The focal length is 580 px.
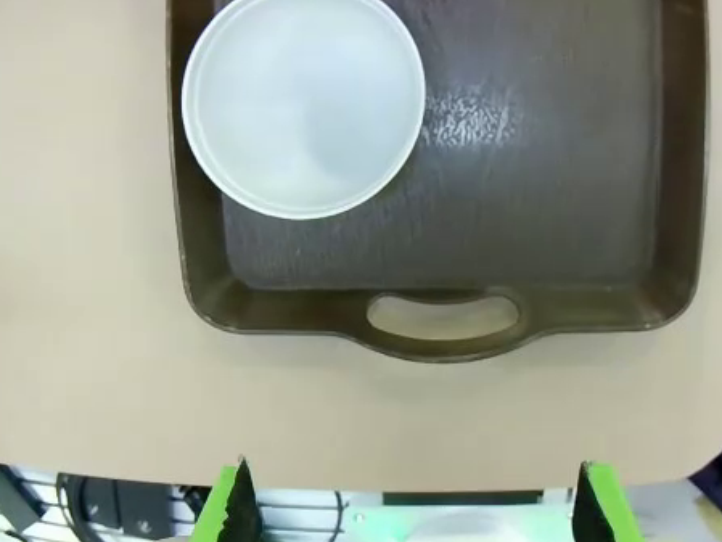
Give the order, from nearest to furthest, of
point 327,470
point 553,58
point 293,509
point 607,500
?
point 607,500, point 553,58, point 327,470, point 293,509

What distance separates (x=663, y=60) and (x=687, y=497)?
3.618ft

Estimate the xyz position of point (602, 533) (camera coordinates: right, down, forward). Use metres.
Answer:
(0.048, 0.052, 0.102)

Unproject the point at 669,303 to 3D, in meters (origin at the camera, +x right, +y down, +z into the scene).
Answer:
(0.174, 0.016, 0.299)

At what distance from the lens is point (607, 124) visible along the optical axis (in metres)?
0.298

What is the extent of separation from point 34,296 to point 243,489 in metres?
0.305

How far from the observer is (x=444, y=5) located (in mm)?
291

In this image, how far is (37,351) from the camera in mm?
368

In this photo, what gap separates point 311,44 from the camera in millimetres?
286

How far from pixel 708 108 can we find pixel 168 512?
587mm

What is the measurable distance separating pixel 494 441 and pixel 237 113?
0.249 m

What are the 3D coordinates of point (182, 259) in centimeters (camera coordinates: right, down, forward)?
(-9.8, -0.7, 31.1)

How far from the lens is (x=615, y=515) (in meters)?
0.102

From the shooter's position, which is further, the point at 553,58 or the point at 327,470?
the point at 327,470

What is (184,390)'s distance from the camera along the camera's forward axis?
36.3cm

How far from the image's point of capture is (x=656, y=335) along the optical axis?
1.068 ft

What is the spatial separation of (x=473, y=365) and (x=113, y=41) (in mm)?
293

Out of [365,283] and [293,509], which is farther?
[293,509]

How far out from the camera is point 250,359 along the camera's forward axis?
1.159 ft

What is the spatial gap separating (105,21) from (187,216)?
0.135 metres

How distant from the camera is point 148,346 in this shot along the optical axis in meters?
0.358

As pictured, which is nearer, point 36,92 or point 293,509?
point 36,92

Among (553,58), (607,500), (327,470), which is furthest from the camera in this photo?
(327,470)
